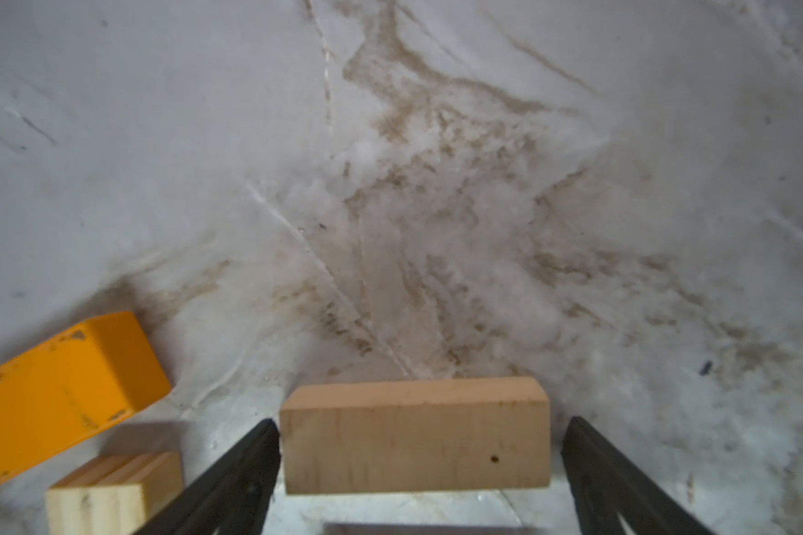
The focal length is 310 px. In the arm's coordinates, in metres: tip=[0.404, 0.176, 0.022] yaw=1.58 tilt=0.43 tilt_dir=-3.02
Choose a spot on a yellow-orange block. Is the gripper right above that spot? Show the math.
Yellow-orange block: at (76, 384)
Spot straight below the gripper: (418, 435)
Error right in the picture: about -0.096 m
Error up in the picture: about 0.019 m
Picture right, in the arm's axes = (cos(yaw), sin(yaw)) = (cos(1.58), sin(1.58)) = (-0.009, 1.000)
Picture up, in the arm's axes = (-sin(yaw), cos(yaw)) = (-1.000, -0.009)
Move = error right * picture right + error up * picture up = -0.096 * (-0.009, 1.000) + 0.019 * (-1.000, -0.009) = (-0.018, -0.096) m
New position = tip + move = (0.404, 0.176) + (-0.018, -0.096) = (0.386, 0.080) m
Distance to move = sqrt((-0.018)^2 + (-0.096)^2) = 0.098 m
Lined up (within 0.02 m)? 0.098 >= 0.02, so no
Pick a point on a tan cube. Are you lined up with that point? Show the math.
Tan cube: at (110, 496)
Spot straight below the gripper: (418, 435)
Error right in the picture: about -0.089 m
Error up in the picture: about -0.012 m
Picture right, in the arm's axes = (cos(yaw), sin(yaw)) = (cos(1.58), sin(1.58)) = (-0.009, 1.000)
Picture up, in the arm's axes = (-sin(yaw), cos(yaw)) = (-1.000, -0.009)
Move = error right * picture right + error up * picture up = -0.089 * (-0.009, 1.000) + (-0.012) * (-1.000, -0.009) = (0.013, -0.089) m
New position = tip + move = (0.404, 0.176) + (0.013, -0.089) = (0.417, 0.087) m
Distance to move = sqrt(0.013^2 + (-0.089)^2) = 0.090 m
Lined up (within 0.02 m)? 0.090 >= 0.02, so no
